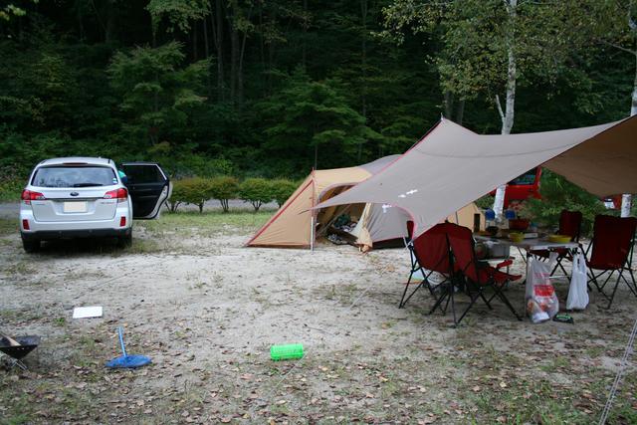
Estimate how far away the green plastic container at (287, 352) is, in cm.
435.9
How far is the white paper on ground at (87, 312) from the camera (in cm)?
543.0
